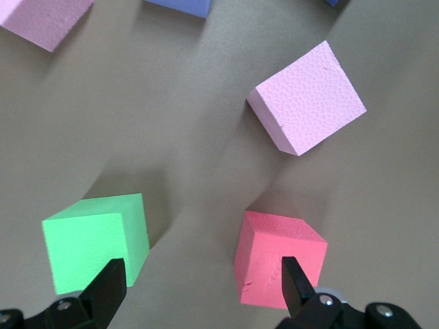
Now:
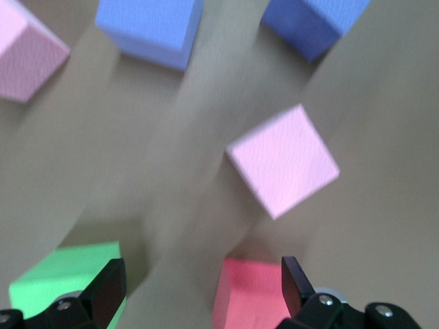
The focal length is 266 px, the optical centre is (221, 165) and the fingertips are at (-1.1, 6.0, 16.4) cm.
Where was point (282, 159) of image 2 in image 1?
[306, 97]
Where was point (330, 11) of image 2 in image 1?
out of view
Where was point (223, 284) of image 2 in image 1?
[245, 235]
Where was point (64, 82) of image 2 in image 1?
[88, 32]
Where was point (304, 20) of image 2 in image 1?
out of view
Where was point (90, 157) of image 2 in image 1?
[114, 108]
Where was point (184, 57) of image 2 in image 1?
[205, 3]
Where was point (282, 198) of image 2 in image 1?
[307, 136]
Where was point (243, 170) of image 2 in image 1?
[267, 109]
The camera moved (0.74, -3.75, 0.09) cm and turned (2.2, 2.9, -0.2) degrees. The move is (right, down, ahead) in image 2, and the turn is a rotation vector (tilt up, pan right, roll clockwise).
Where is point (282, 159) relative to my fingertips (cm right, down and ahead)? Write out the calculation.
Same point in image 1: (306, 97)
Lens distortion: small
Without the rotation = (306, 97) rotated by (-2.2, -2.9, 0.2) degrees = (291, 109)
Disparity in y = 109 - 159 = -50 px
Pixels from centre = 109 - 165 = -56 px
Depth = (focal length × move down - pixels from centre × move ahead) / disparity = (266 × (-3.75) - (-56) × 0.09) / (-50) = (-997.5 - (-5.04)) / (-50) = -992.46 / (-50) = 19.8 cm
Right of the camera = (x - centre x) × depth / focal length = (282 - 221) × 19.8 / 266 = 4.5 cm
Down from the camera = (y - centre y) × depth / focal length = (159 - 165) × 19.8 / 266 = -0.4 cm
From the fingertips = (right, down, depth) - fingertips = (4.5, -0.4, 19.8) - (-1.1, 6.0, 16.4) = (5.6, -6.4, 3.4) cm
Is that point where the fingertips would close? no
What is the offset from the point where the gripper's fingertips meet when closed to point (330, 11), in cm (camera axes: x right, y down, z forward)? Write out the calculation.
Same point in image 1: out of view, so can't triangulate
Estimated depth ≈ 18.9 cm
Right of the camera ≈ 7.8 cm
Down from the camera ≈ -11.1 cm
From the fingertips = (right, down, depth) - fingertips = (7.8, -11.1, 18.9) - (-1.1, 6.0, 16.4) = (8.9, -17.1, 2.5) cm
Is that point where the fingertips would close? no
